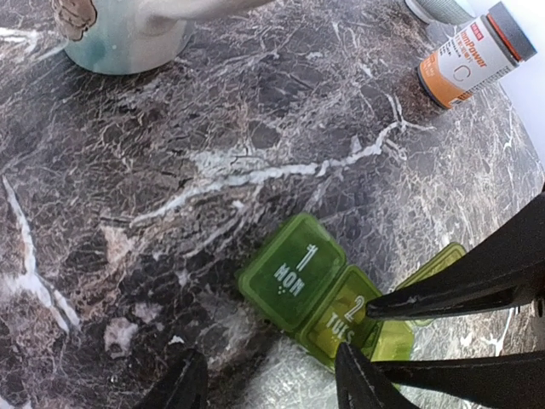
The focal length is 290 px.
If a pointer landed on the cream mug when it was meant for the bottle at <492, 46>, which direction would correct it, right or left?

right

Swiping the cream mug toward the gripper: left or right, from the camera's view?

right

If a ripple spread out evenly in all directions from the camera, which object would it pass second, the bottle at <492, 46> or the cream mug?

the bottle

